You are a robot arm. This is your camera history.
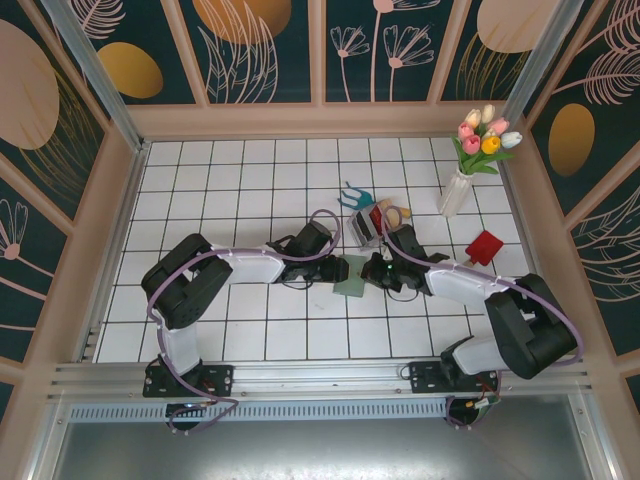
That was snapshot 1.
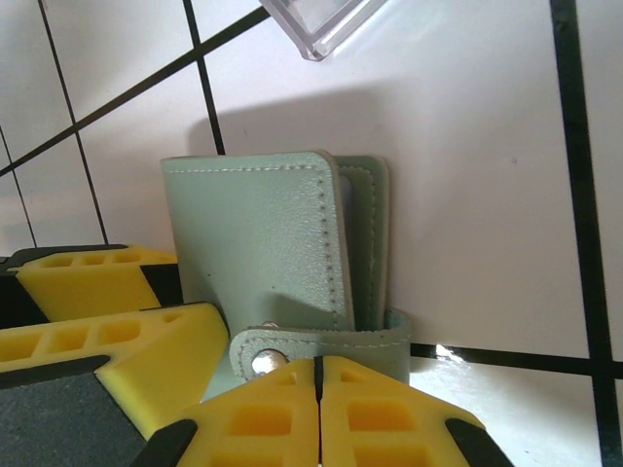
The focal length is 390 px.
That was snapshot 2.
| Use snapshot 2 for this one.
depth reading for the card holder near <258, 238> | 9.8 centimetres. |
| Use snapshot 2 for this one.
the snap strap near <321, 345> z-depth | 9.0 centimetres. |
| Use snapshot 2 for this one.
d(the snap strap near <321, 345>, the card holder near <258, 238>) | 3.1 centimetres. |
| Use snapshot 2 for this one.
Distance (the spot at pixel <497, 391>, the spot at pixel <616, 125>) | 6.4 centimetres. |
